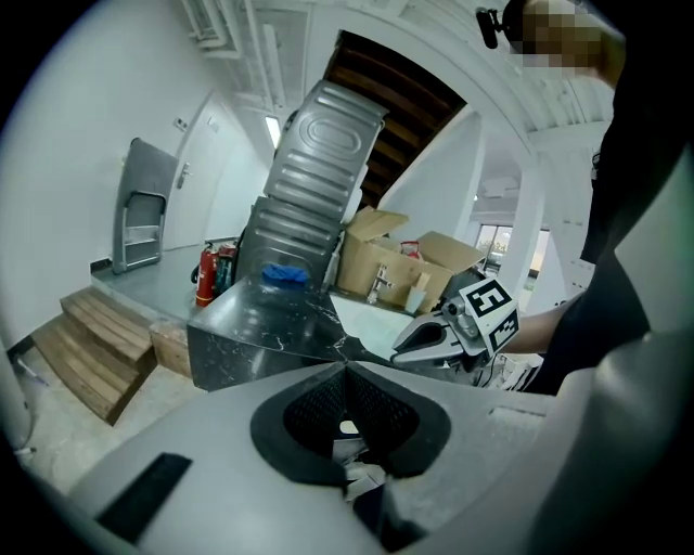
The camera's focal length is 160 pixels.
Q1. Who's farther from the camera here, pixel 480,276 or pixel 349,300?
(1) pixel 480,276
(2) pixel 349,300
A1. (1) pixel 480,276

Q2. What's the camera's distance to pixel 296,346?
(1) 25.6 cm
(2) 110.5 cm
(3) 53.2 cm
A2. (1) 25.6 cm

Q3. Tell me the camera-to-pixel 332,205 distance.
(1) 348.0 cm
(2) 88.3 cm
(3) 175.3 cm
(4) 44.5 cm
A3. (2) 88.3 cm

